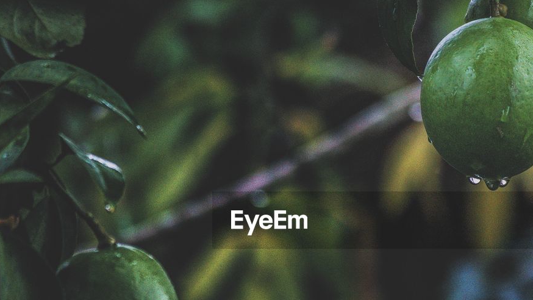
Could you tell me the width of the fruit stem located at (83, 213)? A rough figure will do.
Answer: 3 millimetres
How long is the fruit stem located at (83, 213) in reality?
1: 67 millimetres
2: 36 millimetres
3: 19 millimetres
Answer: 2
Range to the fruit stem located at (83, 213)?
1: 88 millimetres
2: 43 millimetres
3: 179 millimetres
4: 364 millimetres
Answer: 4
